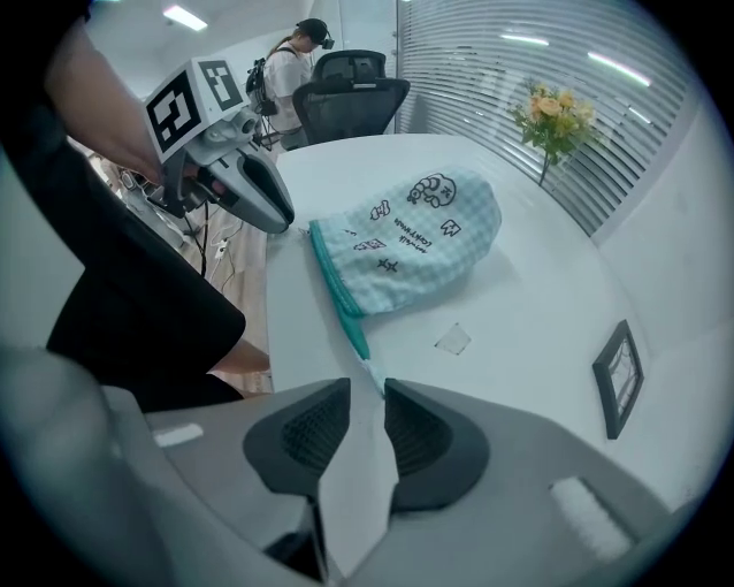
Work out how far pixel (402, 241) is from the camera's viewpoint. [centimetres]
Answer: 16
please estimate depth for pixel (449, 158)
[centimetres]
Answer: 33
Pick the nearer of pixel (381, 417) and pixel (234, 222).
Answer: pixel (381, 417)
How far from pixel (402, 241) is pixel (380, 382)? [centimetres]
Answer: 12
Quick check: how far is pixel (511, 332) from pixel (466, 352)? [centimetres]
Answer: 6
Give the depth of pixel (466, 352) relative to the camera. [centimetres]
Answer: 13
